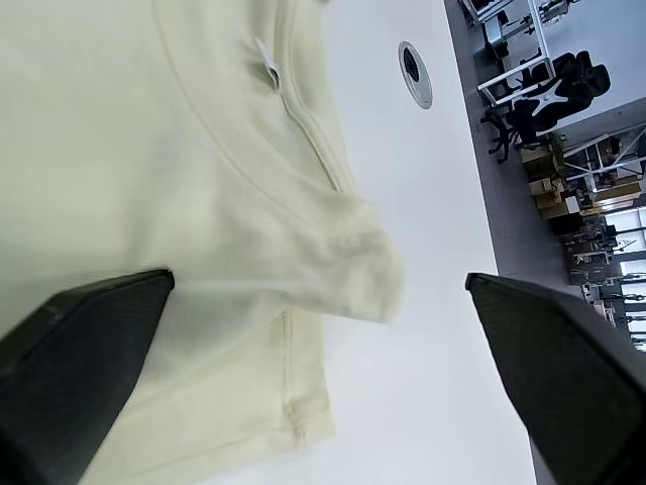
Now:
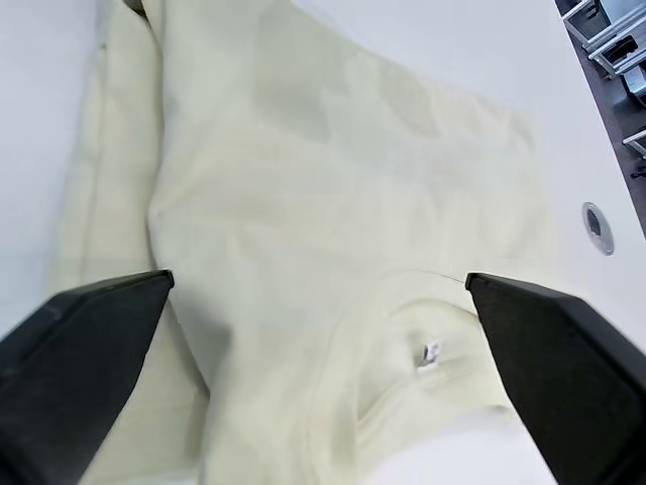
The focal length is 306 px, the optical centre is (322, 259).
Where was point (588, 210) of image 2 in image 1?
[405, 50]
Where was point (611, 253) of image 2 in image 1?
[428, 105]
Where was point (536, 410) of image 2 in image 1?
on the gripper
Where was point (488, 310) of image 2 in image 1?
on the gripper
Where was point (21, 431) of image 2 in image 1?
on the gripper
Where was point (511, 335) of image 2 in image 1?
on the gripper
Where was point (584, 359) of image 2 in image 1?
on the gripper
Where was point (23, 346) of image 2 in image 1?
on the gripper
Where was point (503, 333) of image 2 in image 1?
on the gripper
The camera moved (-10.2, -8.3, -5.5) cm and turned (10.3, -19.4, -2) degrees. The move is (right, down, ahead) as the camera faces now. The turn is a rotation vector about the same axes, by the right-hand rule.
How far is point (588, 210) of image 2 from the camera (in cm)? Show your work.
Match in image 1: (405, 50)
Lens distortion: small
With the camera's turn undone = (405, 50) rotated by (-10.3, 19.4, 2) degrees = (523, 102)
Shift in y = 102 - 210 = -108 px
Pixels from centre = 102 - 259 = -157 px
Depth = (focal length * move down - pixels from centre * move ahead) / shift = (306 * (-8.3) - (-157) * (-5.5)) / (-108) = (-2539.8 - 863.5) / (-108) = -3403.3 / (-108) = 31.5 cm
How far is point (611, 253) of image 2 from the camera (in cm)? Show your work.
Match in image 1: (428, 105)
Lens distortion: small
With the camera's turn undone = (428, 105) rotated by (-10.3, 19.4, 2) degrees = (556, 152)
Shift in y = 152 - 253 = -101 px
Pixels from centre = 152 - 259 = -107 px
Depth = (focal length * move down - pixels from centre * move ahead) / shift = (306 * (-8.3) - (-107) * (-5.5)) / (-101) = (-2539.8 - 588.5) / (-101) = -3128.3 / (-101) = 31.0 cm
